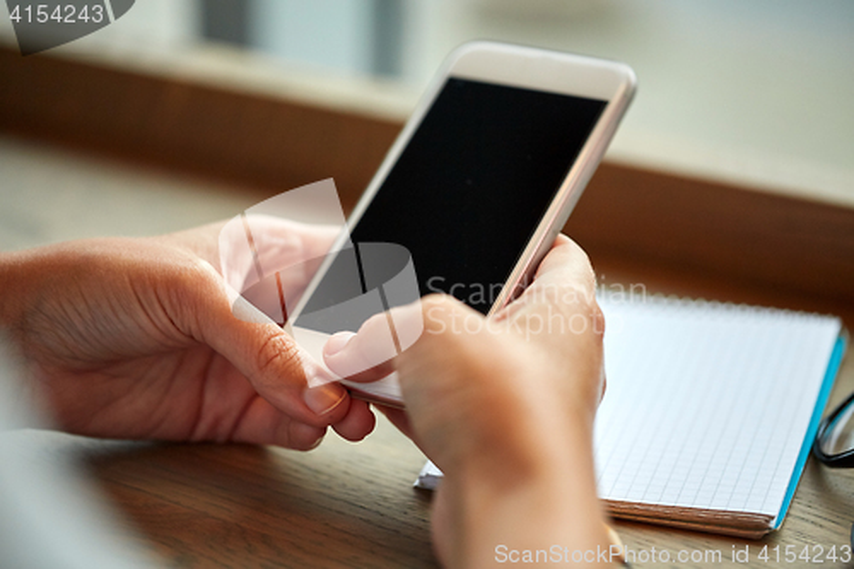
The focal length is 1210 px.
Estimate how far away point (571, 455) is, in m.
0.33
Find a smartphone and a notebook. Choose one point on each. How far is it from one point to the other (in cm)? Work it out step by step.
Smartphone: at (479, 181), depth: about 47.0 cm
Notebook: at (707, 410), depth: about 44.7 cm
Difference in the image plane: about 12.0 cm
Depth difference = 47.0 - 44.7 = 2.3 cm
Straight-line distance = sqrt(difference in the image plane^2 + depth difference^2) = sqrt(12.0^2 + 2.3^2) = 12.2 cm
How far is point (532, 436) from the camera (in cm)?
33.1
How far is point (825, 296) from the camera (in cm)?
54.7
